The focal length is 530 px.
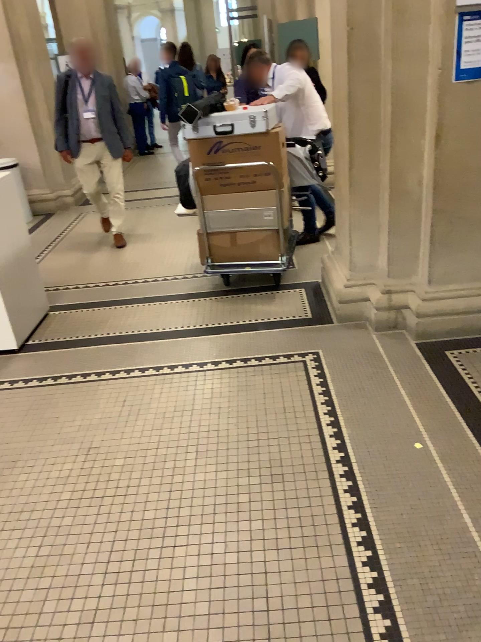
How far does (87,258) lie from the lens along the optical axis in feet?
16.0

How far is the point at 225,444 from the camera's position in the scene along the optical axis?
234 cm

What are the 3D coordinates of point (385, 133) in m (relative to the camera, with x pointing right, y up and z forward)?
(0.75, 0.97, 2.79)

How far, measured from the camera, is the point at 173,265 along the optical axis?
4500 mm

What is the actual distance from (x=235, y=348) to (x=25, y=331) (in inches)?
56.3

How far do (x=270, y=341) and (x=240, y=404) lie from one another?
65 cm

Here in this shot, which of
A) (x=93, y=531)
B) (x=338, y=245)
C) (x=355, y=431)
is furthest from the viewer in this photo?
(x=338, y=245)

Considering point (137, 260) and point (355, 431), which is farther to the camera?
point (137, 260)

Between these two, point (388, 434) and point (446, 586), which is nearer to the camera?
point (446, 586)

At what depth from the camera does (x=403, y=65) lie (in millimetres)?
2615

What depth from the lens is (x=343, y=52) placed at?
2846 millimetres

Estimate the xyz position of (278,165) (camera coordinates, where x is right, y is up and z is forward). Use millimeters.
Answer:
(237, 993, 3455)

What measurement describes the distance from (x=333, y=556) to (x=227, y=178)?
2.47m

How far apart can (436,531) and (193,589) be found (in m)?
0.83

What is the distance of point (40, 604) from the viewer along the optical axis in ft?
5.58

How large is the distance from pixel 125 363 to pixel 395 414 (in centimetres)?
153

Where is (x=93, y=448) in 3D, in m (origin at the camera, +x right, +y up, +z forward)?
(-0.67, -0.58, 2.39)

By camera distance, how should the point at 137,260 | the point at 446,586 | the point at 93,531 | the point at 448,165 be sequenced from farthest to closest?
the point at 137,260 > the point at 448,165 > the point at 93,531 > the point at 446,586

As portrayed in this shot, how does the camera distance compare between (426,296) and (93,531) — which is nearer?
(93,531)

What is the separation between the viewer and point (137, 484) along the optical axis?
216 cm

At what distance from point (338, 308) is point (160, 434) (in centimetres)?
146

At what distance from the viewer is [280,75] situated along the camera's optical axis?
385 centimetres

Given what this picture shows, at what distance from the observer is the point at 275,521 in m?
1.91
